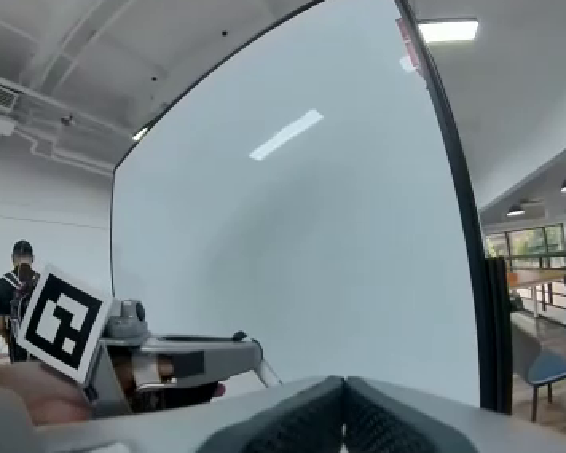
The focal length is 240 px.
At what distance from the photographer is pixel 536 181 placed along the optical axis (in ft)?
7.99

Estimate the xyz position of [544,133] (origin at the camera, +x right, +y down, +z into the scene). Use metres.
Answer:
(3.138, -1.356, 1.839)

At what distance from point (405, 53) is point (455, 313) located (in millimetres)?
387

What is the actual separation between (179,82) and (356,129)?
11.183 feet

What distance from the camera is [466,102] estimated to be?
8.679ft

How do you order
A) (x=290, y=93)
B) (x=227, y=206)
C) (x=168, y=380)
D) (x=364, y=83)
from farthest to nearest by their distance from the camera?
(x=227, y=206) > (x=290, y=93) > (x=364, y=83) > (x=168, y=380)

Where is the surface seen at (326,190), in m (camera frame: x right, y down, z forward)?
(0.063, -0.055, 0.357)

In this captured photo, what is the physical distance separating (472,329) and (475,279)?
6.2 centimetres

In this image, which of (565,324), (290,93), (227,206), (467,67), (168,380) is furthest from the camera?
(467,67)

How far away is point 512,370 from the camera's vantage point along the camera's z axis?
163 mm

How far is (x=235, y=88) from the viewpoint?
53.8 centimetres

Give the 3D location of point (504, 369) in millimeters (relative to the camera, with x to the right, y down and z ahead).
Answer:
(246, 162, 168)

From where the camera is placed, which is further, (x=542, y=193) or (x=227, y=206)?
(x=542, y=193)

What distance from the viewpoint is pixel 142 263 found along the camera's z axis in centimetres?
73.5

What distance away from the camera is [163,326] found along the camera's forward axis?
2.076 feet

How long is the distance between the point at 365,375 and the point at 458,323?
14.9cm

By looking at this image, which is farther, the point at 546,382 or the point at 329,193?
the point at 546,382

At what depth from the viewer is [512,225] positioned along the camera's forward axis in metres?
2.89

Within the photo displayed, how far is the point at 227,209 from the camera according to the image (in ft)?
1.61

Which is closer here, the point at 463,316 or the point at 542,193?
the point at 463,316

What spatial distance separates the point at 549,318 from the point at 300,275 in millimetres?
3785

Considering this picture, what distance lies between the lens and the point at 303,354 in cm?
34.7

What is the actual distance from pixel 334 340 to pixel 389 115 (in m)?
0.34
